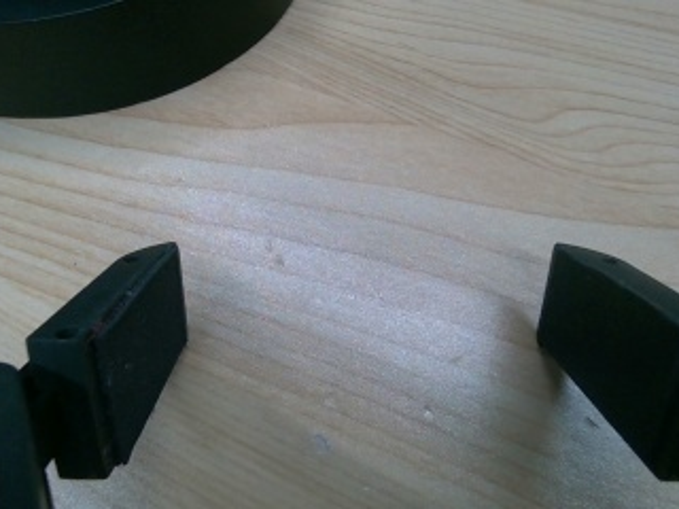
[request] the depth at the tray at <88, 64>? Tell me briefly.
[reply] From the viewpoint of this photo, the tray at <88, 64> is 11.5 centimeters away.
[request] the depth at the spot at <308, 378>? Tell me briefly.
[reply] From the viewpoint of this photo, the spot at <308, 378> is 9.7 centimeters away.
[request] the depth at the spot at <160, 58>? Tell me briefly.
[reply] From the viewpoint of this photo, the spot at <160, 58> is 12.3 centimeters away.
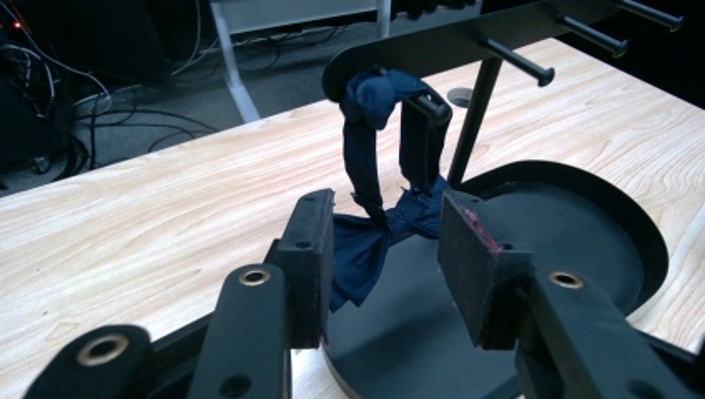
[request] the depth at the spot at <591, 39>? Tell me briefly.
[reply] From the viewpoint of this photo, the spot at <591, 39> is 19.6 centimeters away.
[request] the depth at the spot at <202, 231>? Tell me briefly.
[reply] From the viewpoint of this photo, the spot at <202, 231> is 32.9 centimeters away.
[request] the depth at the spot at <273, 190>? Tell me briefly.
[reply] From the viewpoint of this photo, the spot at <273, 190> is 36.4 centimeters away.
